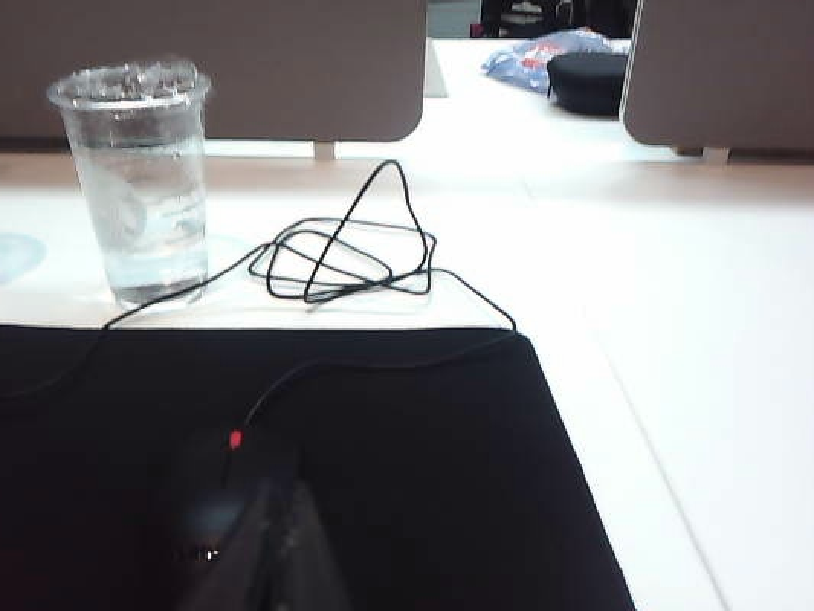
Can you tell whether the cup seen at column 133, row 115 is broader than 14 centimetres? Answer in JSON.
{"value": false}
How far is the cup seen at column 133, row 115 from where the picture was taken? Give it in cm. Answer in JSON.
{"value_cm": 39.5}
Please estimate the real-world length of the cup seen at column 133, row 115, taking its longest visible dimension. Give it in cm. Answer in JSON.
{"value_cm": 14.8}
